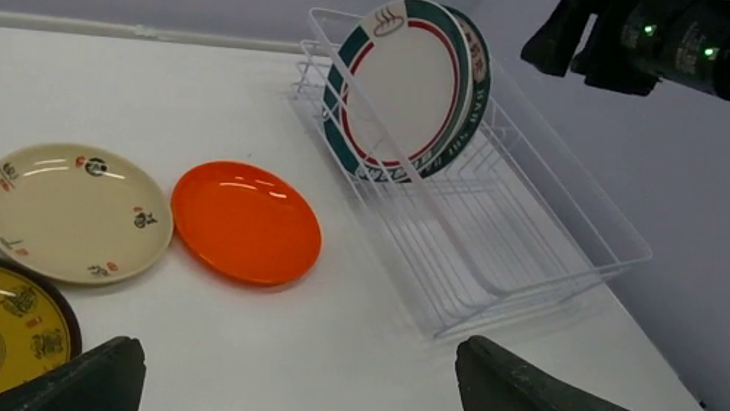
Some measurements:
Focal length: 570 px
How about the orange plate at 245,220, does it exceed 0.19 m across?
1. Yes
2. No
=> 2. No
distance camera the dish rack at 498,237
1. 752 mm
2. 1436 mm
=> 1. 752 mm
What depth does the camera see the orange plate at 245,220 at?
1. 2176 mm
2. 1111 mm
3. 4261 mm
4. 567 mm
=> 4. 567 mm
